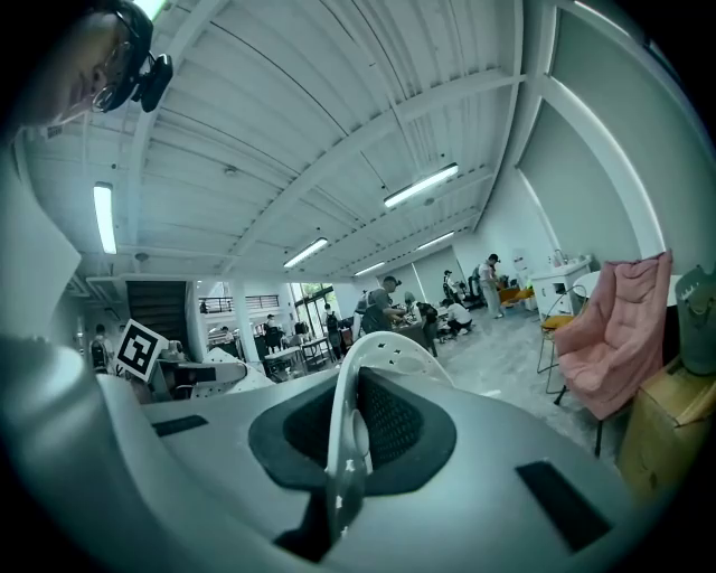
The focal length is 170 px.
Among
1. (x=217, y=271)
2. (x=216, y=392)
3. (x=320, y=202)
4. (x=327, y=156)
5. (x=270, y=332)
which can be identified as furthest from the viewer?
(x=270, y=332)

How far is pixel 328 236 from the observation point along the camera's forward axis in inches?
142.70

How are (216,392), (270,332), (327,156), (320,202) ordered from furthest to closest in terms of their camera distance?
(270,332), (320,202), (327,156), (216,392)

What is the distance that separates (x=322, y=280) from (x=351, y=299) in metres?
1.106

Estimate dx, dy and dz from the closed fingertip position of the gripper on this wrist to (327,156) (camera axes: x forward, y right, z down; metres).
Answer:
(1.535, -0.317, -1.536)

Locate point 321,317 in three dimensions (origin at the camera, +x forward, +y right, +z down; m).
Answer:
(4.986, -1.023, 0.951)

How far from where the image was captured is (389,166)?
2.094m

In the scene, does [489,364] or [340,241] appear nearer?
[489,364]

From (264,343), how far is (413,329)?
11.526 ft

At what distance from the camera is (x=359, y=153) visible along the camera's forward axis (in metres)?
1.777

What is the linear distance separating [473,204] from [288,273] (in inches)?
220.96

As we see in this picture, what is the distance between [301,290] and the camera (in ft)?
17.005

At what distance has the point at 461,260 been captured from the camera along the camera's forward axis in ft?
15.259

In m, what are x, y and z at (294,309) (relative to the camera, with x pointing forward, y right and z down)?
(5.136, -1.919, 0.749)

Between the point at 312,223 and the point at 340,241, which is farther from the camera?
the point at 340,241

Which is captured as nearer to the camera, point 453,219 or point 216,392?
point 216,392

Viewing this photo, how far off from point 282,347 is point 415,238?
4844 mm

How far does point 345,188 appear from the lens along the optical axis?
2.333 metres

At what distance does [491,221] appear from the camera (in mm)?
3555

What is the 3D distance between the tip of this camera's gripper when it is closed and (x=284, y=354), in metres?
4.079

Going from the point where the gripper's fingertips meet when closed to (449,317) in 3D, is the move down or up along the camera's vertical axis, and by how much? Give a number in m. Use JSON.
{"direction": "down", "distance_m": 0.669}

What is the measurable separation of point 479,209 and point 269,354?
667.6cm

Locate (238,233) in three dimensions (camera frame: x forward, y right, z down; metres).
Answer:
(2.448, -1.963, -0.883)

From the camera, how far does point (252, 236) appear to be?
95.60 inches

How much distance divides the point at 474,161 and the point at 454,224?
7.364 ft

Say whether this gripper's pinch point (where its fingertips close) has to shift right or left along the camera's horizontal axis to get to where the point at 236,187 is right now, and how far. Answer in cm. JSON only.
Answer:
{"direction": "left", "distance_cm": 143.3}

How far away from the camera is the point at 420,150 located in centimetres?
188.5
